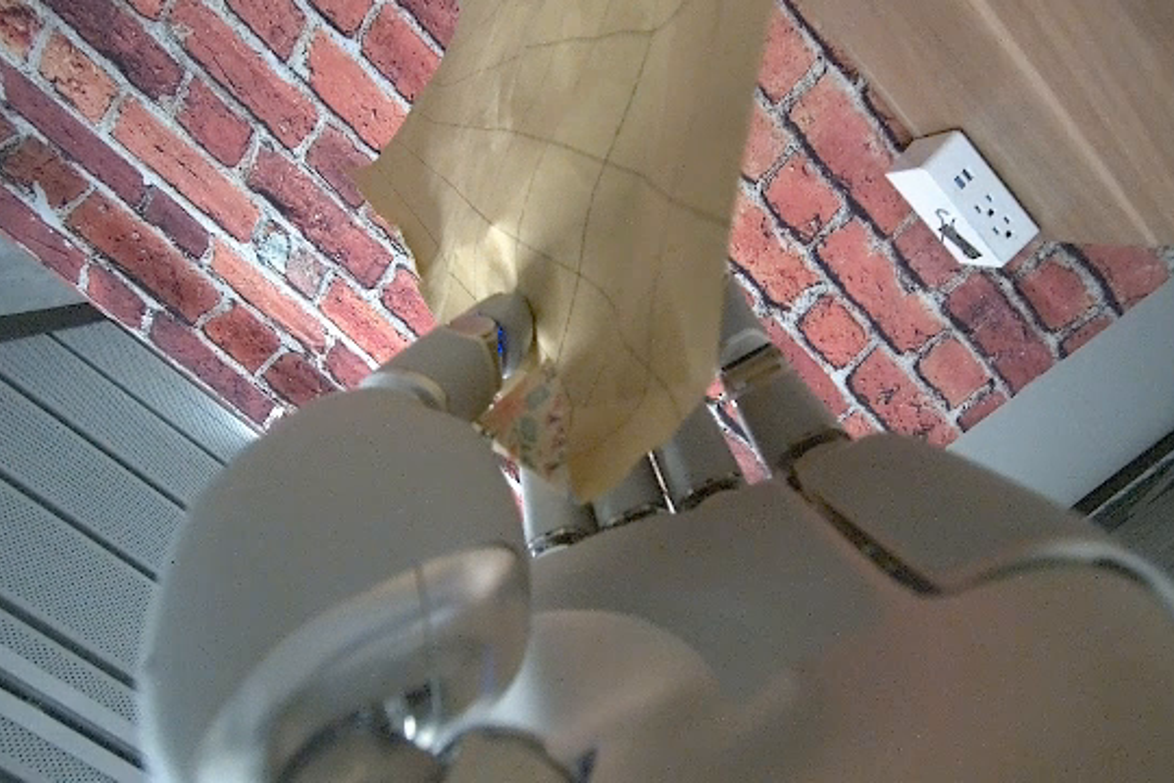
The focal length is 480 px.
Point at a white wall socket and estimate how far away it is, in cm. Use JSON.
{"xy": [966, 192], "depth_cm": 49.4}
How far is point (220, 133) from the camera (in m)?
0.591
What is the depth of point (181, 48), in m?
0.565
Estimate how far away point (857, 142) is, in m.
0.560
